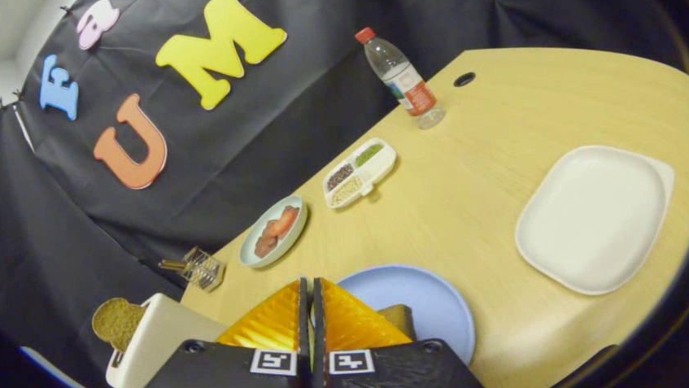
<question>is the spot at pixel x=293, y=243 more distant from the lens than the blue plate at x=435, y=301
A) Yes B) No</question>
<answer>A</answer>
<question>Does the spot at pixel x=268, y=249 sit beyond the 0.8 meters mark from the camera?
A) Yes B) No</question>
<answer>B</answer>
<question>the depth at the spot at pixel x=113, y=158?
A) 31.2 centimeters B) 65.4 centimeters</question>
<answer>B</answer>
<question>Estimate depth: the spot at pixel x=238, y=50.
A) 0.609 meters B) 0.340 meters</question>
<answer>A</answer>
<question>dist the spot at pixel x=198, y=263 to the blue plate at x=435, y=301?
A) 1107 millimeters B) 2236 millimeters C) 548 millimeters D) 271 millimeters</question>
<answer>C</answer>
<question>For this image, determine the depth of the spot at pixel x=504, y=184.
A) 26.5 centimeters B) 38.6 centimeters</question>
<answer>A</answer>
